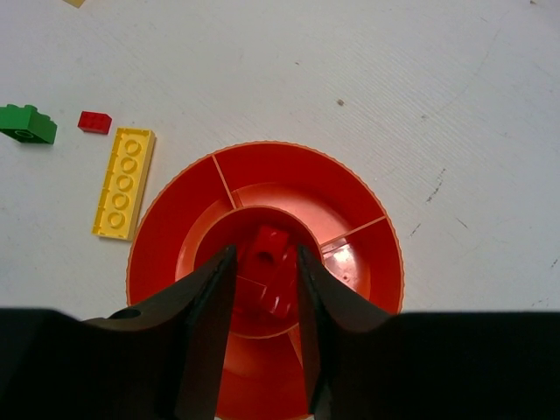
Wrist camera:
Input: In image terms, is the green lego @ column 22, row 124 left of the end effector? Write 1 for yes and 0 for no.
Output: 1
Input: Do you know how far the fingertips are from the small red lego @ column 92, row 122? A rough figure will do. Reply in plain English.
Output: The distance separating the small red lego @ column 92, row 122 from the fingertips is 242 millimetres.
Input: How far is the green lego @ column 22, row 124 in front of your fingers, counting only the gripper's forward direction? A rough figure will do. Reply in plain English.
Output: Counting only the direction the gripper points, the green lego @ column 22, row 124 is ahead of the jaw tips by 151 millimetres.
